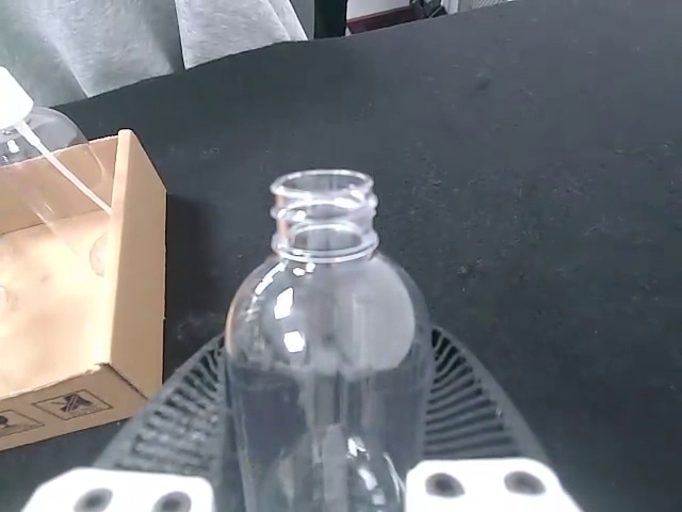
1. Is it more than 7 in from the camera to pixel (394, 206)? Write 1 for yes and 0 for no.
1
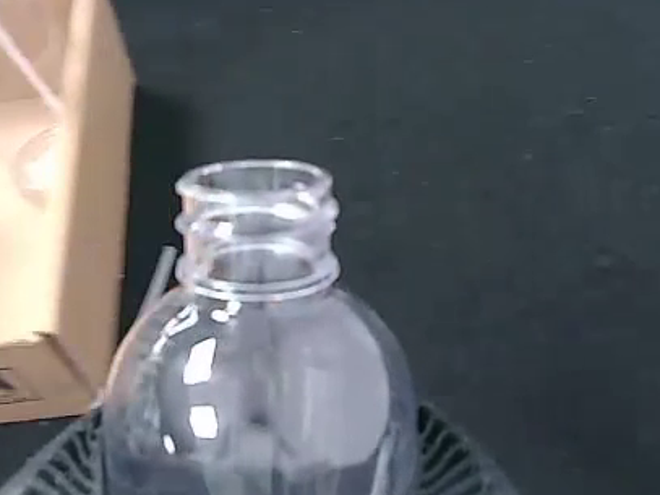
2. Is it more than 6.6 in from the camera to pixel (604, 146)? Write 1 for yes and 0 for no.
1
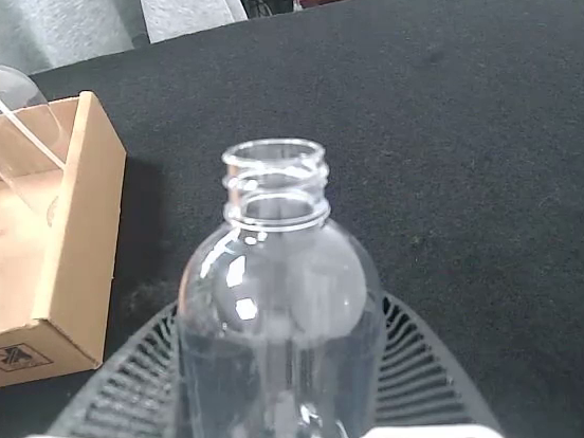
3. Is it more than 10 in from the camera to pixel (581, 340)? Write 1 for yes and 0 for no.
0
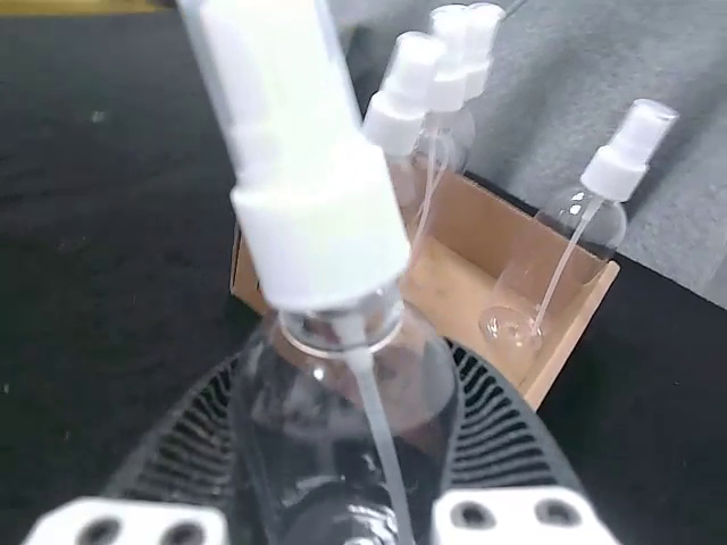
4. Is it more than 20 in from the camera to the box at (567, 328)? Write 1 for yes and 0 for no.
0
